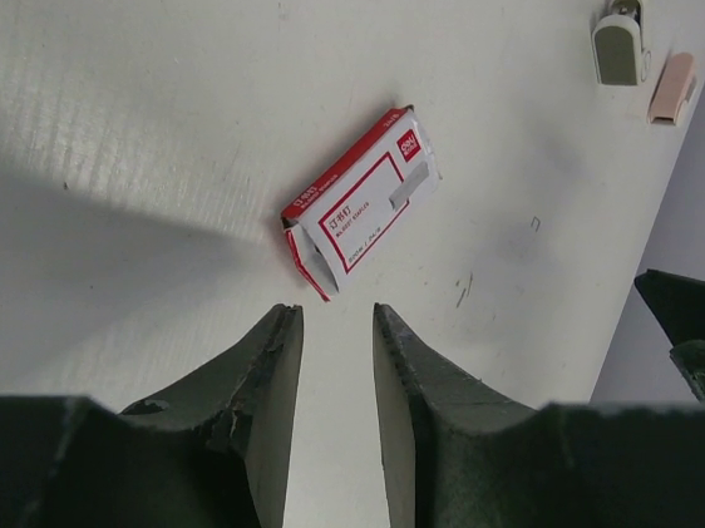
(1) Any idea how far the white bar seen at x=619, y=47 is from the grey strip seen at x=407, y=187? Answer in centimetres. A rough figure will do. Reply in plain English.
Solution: The distance is about 23 centimetres.
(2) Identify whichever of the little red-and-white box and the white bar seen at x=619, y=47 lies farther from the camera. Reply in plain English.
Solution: The white bar lies farther out.
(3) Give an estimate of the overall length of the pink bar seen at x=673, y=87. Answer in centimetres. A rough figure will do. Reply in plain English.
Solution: Estimated 7 centimetres.
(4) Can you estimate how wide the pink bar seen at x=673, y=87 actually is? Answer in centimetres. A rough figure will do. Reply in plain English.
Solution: Best guess: 3 centimetres.
